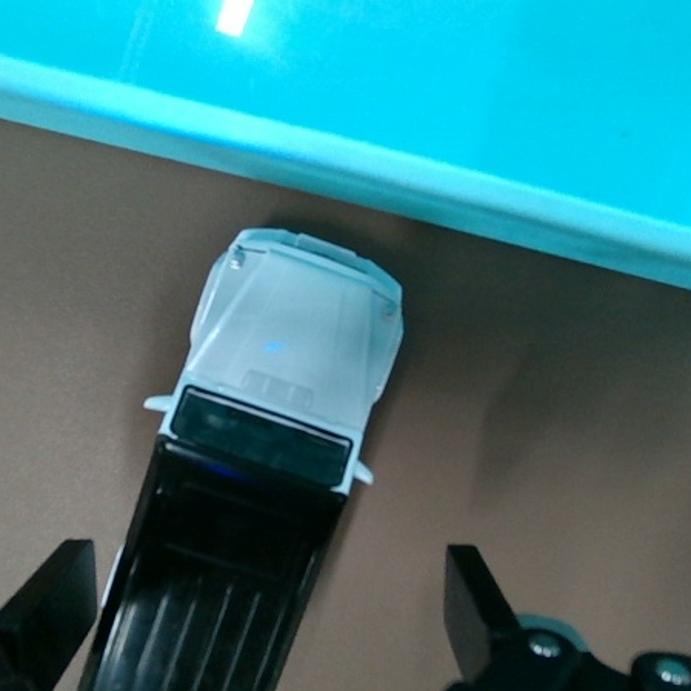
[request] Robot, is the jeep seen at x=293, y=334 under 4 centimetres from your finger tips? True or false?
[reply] false
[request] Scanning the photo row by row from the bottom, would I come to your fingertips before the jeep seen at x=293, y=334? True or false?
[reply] true
